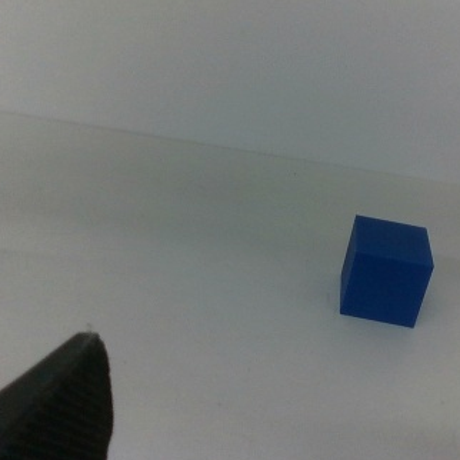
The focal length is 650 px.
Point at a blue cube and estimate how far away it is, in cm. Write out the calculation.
Location: (386, 272)
Edges: (377, 321), (396, 222)
Size in the image = √((396 − 377)² + (321 − 222)²) = 101 px
Real size ≈ 6.6 cm
Depth = focal length × real size / size in the image = 650 × 6.6 / 101 = 42.5 cm
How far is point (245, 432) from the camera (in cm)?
33.6
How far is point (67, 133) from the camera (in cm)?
60.0
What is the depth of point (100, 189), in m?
0.522
